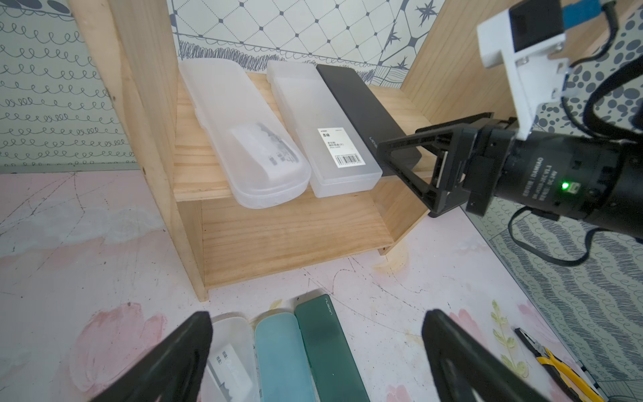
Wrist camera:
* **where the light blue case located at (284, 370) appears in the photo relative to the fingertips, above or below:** Below.
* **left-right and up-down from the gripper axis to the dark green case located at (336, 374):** 30 millimeters to the right / 309 millimeters down.
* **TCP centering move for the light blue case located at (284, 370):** 50 millimeters to the left / 298 millimeters down.
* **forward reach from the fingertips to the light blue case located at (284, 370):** 135 millimeters.
